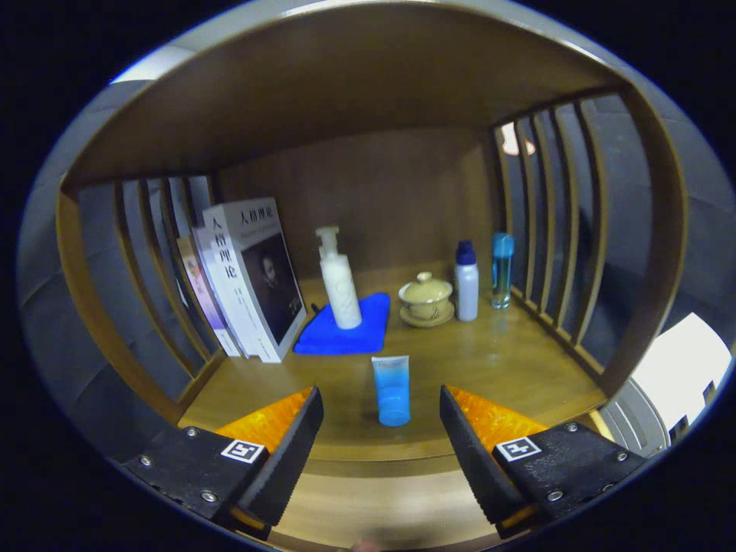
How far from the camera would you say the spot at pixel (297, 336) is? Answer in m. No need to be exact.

~0.41 m

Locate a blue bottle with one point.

(501, 271)

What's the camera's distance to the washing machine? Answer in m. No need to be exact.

Not in view

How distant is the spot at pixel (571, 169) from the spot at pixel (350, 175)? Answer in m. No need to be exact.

~0.33 m

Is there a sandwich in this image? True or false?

False

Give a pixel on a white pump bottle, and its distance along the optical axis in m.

(339, 280), 0.37 m

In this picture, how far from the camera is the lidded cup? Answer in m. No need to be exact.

~0.36 m

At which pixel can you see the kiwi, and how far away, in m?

No kiwi visible

